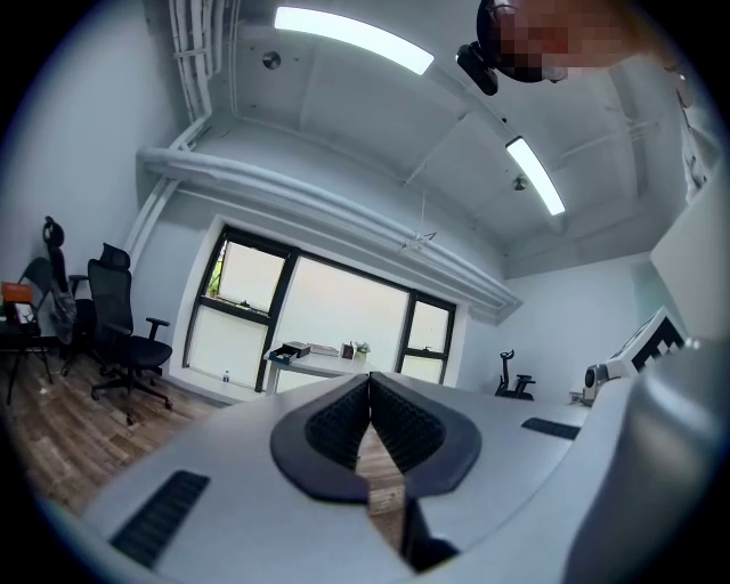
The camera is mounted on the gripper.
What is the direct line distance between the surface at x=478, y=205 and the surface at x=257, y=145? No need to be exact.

Somewhere around 11 feet.

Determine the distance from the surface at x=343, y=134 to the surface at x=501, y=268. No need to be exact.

Around 11 feet, point to point.

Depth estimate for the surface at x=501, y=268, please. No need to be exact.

The camera is 9 feet from the surface at x=501, y=268.

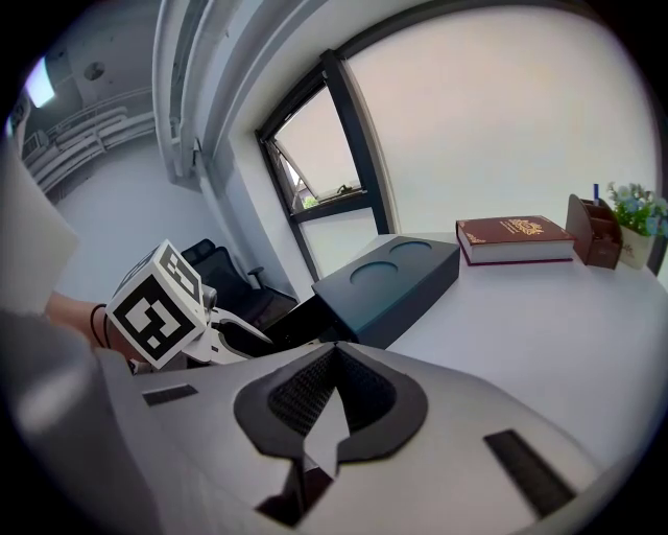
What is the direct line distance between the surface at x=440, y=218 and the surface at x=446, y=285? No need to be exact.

Somewhere around 2 feet.

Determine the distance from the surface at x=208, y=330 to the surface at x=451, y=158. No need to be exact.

Around 3 feet, point to point.

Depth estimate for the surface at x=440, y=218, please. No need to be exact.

The camera is 2 feet from the surface at x=440, y=218.

